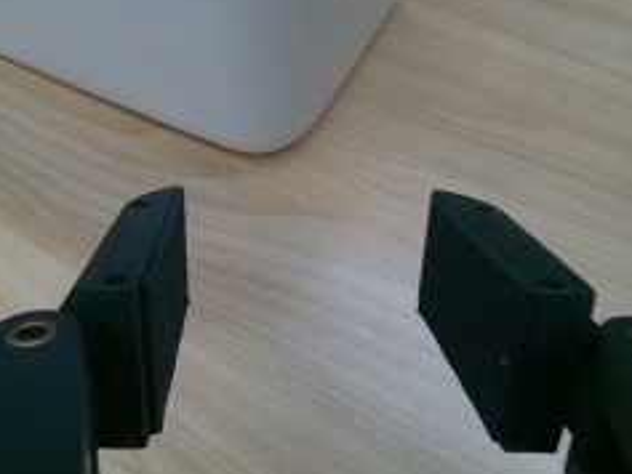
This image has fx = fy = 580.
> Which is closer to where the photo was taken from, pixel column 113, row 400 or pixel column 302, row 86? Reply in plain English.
Pixel column 113, row 400 is nearer the lens.
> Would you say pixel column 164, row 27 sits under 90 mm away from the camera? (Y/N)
N.
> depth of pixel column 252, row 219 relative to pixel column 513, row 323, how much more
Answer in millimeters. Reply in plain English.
Pixel column 252, row 219 is 183 mm farther back.
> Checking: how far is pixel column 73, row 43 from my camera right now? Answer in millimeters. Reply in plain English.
Around 255 mm.
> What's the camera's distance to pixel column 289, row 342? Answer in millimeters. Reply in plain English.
Looks like 236 mm.
